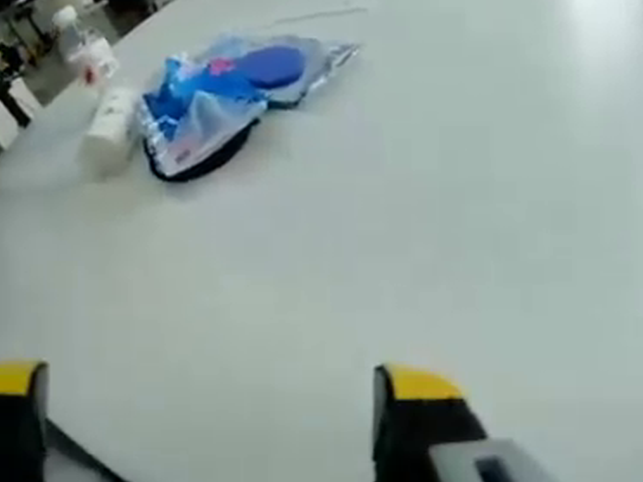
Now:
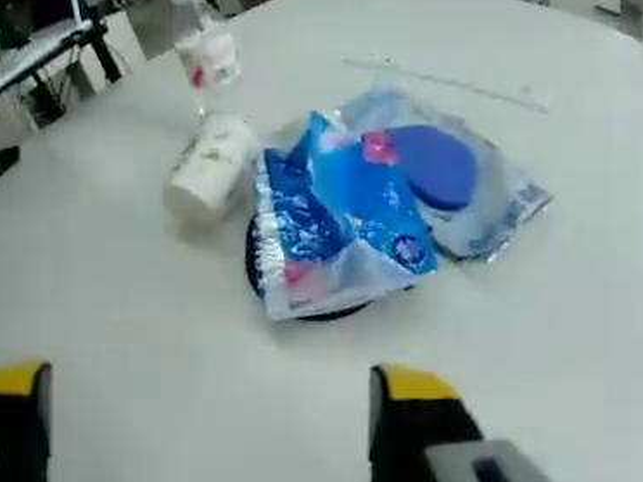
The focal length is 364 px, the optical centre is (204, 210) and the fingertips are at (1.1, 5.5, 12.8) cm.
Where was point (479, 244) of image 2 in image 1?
[304, 89]
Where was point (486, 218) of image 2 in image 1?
[309, 75]
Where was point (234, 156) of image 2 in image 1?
[124, 108]
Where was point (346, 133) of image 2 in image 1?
[195, 66]
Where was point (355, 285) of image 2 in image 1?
[214, 134]
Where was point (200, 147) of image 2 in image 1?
[100, 109]
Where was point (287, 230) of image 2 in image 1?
[166, 128]
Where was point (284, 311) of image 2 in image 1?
[174, 168]
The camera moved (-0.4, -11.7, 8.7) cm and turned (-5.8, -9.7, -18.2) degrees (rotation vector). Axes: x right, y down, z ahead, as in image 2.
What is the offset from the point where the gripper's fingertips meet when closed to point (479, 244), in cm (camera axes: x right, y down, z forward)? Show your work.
Match in image 1: (304, 89)
Lens distortion: too large to triangulate
Depth ≈ 18.4 cm
Right of the camera ≈ 17.7 cm
Down from the camera ≈ 2.2 cm
From the fingertips = (right, down, depth) - fingertips = (17.7, 2.2, 18.4) - (1.1, 5.5, 12.8) = (16.6, -3.3, 5.6) cm
Between the fingers? no
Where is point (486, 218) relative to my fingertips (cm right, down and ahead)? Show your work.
Match in image 1: (309, 75)
Lens distortion: too large to triangulate
Depth ≈ 19.8 cm
Right of the camera ≈ 19.7 cm
Down from the camera ≈ 0.6 cm
From the fingertips = (right, down, depth) - fingertips = (19.7, 0.6, 19.8) - (1.1, 5.5, 12.8) = (18.6, -4.9, 7.0) cm
Between the fingers? no
